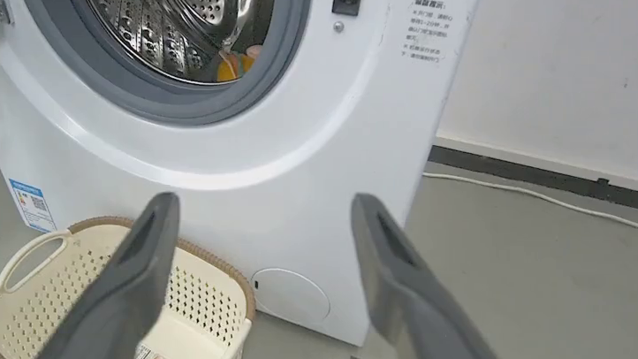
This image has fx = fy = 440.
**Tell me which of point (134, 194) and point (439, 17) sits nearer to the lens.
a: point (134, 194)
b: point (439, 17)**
b

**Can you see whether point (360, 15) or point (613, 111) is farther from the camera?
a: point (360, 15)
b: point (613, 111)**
b

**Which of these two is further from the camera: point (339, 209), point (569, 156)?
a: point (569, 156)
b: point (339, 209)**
a

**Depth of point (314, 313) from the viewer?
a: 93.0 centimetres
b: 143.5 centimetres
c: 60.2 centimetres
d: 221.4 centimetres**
c

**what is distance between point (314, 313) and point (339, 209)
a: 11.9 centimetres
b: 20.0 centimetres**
b

